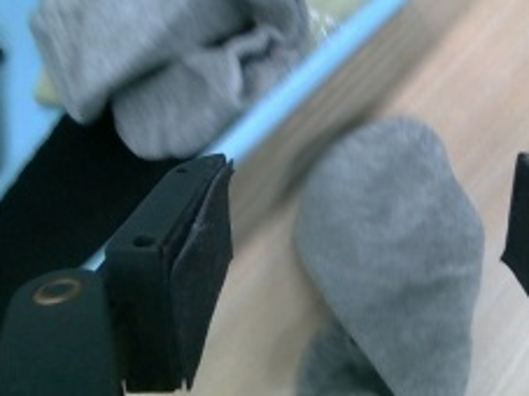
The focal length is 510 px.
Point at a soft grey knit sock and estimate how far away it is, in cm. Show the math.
Position in the image: (388, 229)
Endpoints: (313, 278), (478, 278)
Size in pixels = 478 − 313 = 165 px
Real size ≈ 6.1 cm
Depth = focal length × real size / size in pixels = 510 × 6.1 / 165 = 18.9 cm
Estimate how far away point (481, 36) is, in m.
0.226
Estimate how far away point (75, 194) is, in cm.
16.2
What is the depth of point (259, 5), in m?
0.126
